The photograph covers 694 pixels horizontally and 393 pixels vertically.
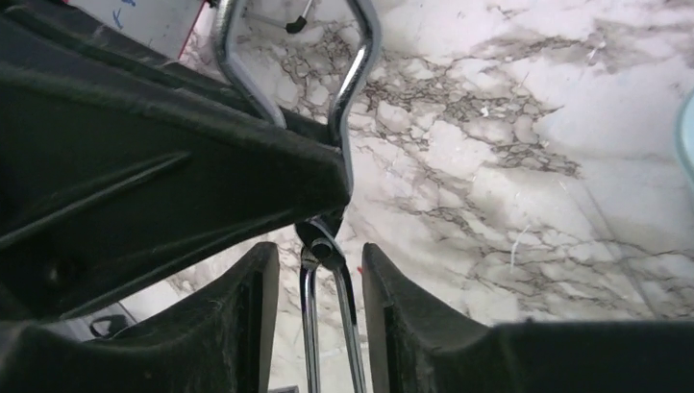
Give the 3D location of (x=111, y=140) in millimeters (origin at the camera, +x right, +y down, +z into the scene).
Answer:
(-50, -12, 87)

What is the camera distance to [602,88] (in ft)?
1.037

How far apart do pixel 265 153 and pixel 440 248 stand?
0.289m

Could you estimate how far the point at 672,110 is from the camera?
294mm

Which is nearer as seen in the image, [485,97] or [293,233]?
[485,97]

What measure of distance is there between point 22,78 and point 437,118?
333mm

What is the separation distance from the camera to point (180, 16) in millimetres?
443

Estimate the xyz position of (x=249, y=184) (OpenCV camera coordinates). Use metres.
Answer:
(-0.022, -0.003, 0.095)

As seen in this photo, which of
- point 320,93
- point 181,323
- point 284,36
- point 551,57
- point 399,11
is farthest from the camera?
point 284,36

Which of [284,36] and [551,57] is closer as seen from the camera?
[551,57]

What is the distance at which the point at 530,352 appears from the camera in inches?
1.29

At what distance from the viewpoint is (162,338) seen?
6.5 cm

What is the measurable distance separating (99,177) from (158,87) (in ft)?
0.081

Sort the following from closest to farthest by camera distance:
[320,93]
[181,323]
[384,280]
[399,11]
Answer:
[181,323]
[384,280]
[399,11]
[320,93]

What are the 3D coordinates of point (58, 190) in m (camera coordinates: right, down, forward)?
(-0.066, -0.001, 0.092)

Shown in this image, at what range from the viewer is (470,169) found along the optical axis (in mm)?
354

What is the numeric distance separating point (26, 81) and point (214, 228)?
48mm

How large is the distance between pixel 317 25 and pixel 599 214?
329 mm

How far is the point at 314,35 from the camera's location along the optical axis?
454 millimetres

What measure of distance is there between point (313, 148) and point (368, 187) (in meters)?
0.305

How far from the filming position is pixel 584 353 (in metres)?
0.033

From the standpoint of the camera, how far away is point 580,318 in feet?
0.994

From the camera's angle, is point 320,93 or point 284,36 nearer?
point 320,93
